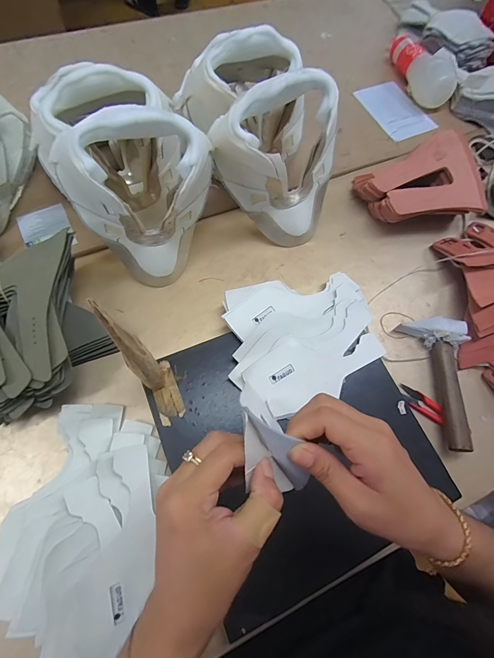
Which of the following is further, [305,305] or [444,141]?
[444,141]

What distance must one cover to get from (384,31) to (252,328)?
0.760m

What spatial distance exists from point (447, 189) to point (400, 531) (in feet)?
1.647

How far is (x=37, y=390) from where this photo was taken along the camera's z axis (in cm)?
35.6

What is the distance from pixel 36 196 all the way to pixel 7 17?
1.727 meters

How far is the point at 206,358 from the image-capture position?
0.425 m

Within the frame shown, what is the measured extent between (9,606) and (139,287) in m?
0.378

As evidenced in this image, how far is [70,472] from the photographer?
1.208 feet

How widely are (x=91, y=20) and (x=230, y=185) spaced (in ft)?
7.392

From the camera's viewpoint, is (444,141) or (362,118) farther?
(362,118)

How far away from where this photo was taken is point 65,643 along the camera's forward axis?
308mm

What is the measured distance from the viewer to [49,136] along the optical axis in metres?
0.364

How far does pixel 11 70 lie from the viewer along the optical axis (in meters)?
0.612

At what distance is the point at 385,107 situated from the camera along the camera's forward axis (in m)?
0.644

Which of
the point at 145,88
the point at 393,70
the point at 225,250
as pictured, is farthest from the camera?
the point at 393,70

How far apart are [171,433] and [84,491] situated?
108mm

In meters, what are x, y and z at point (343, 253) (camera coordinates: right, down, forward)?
(0.156, -0.122, 0.522)

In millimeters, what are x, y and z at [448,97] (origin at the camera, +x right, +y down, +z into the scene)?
(385, -443, 619)

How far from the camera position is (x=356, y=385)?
0.423 m

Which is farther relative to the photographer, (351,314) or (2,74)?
(2,74)

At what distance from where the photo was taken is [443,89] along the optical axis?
60.4 centimetres

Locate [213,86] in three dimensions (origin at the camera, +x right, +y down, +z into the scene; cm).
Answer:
(-4.2, -31.0, 41.2)

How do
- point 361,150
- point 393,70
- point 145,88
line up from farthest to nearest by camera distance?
point 393,70 > point 361,150 > point 145,88
